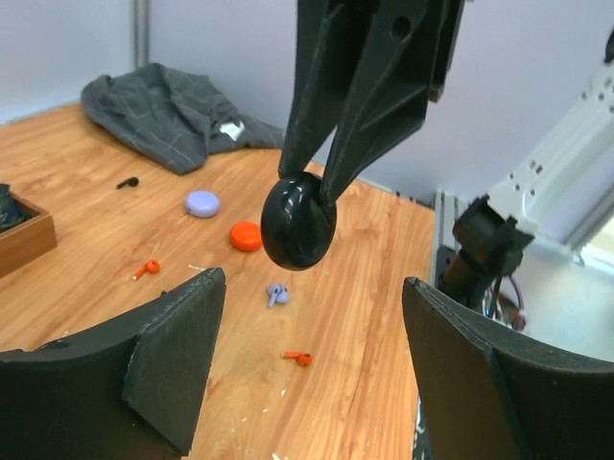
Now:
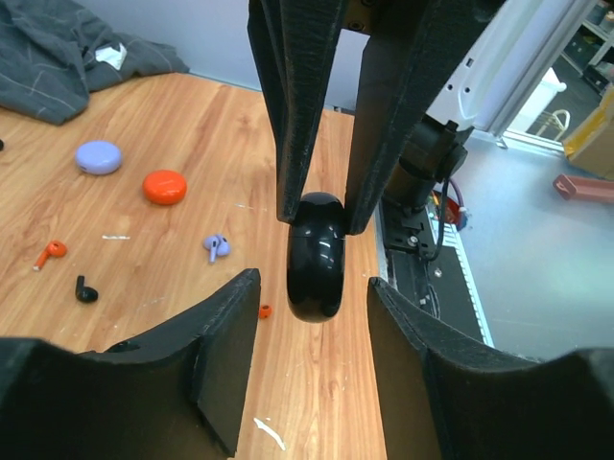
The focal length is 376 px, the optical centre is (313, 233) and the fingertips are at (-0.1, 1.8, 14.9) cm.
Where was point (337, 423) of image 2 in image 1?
out of view
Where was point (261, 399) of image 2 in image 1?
[283, 439]
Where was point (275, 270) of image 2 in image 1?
[324, 327]
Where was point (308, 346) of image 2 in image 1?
[338, 402]
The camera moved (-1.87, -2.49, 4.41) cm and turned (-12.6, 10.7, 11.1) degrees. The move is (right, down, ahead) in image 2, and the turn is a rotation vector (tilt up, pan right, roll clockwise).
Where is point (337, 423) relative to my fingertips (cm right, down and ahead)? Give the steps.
Same point in image 1: out of view, so can't triangulate
Depth by eye ≈ 32.2 cm
Right of the camera = (x - centre x) · depth / focal length = (337 - 313) · 32.2 / 376 = 2.1 cm
Down from the camera = (y - centre y) · depth / focal length = (423 - 233) · 32.2 / 376 = 16.3 cm
Offset = (right, down, depth) - fingertips = (2.1, 16.3, 32.2) - (-0.1, 1.8, 14.9) = (2.2, 14.5, 17.3) cm
If I closed now, would that point be between the fingertips? no
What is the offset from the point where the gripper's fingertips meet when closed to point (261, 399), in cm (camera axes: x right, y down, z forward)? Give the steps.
Same point in image 1: (283, 439)
Lens distortion: small
Corrected for the turn = (283, 439) rotated by (12.6, -10.7, -11.1) degrees = (247, 353)
Parallax in y = 353 - 399 = -46 px
Pixels from centre = 353 - 233 = 120 px
Depth = (focal length · move down - pixels from centre · move ahead) / parallax = (376 · (-2.49) - 120 · 4.41) / (-46) = (-936.24 - 529.2) / (-46) = -1465.44 / (-46) = 31.9 cm
Right of the camera = (x - centre x) · depth / focal length = (261 - 313) · 31.9 / 376 = -4.4 cm
Down from the camera = (y - centre y) · depth / focal length = (399 - 233) · 31.9 / 376 = 14.1 cm
Offset = (right, down, depth) - fingertips = (-4.4, 14.1, 31.9) - (-0.1, 1.8, 14.9) = (-4.3, 12.3, 17.0) cm
If I closed now, would that point be between the fingertips? no
